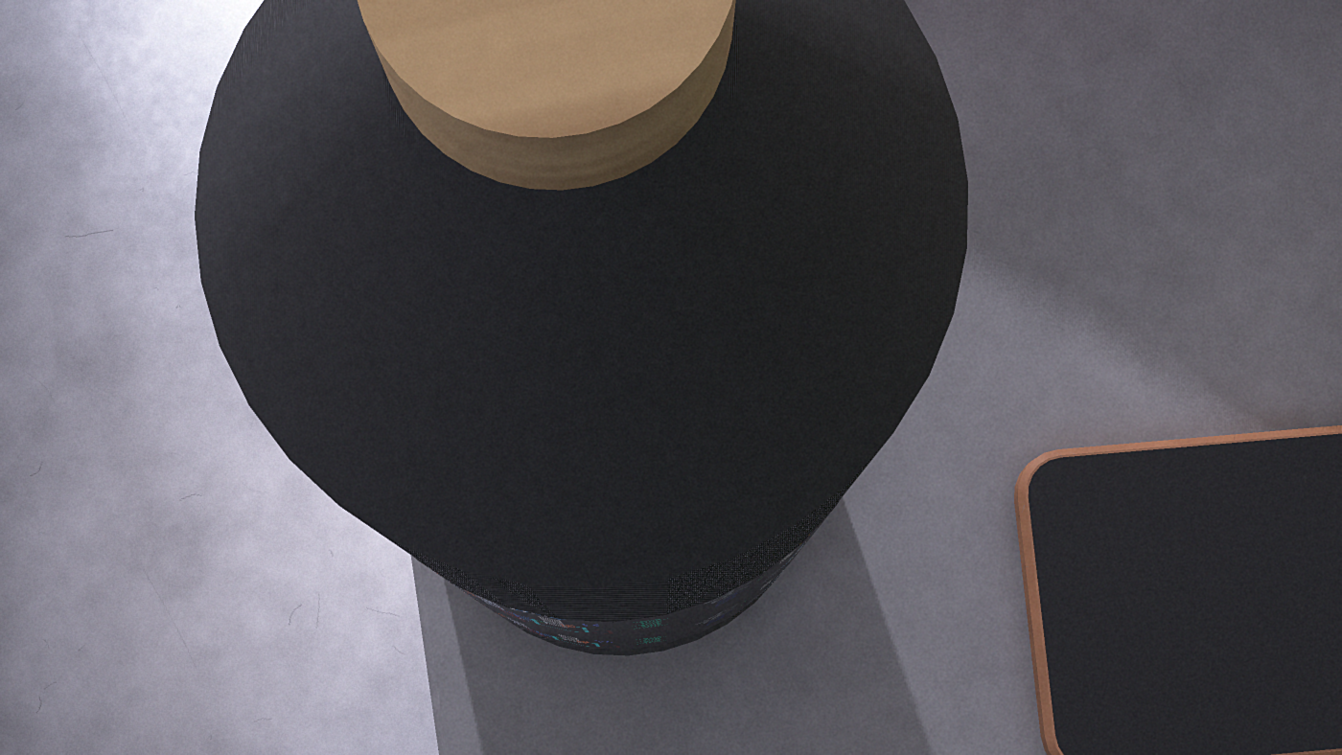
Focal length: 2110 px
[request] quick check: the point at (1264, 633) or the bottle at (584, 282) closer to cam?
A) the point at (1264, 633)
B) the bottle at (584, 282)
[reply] B
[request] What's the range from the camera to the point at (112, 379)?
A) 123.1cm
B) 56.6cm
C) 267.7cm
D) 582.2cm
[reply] A
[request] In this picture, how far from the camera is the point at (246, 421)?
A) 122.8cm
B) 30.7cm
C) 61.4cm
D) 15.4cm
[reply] A
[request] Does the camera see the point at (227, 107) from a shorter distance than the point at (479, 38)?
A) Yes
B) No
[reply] B
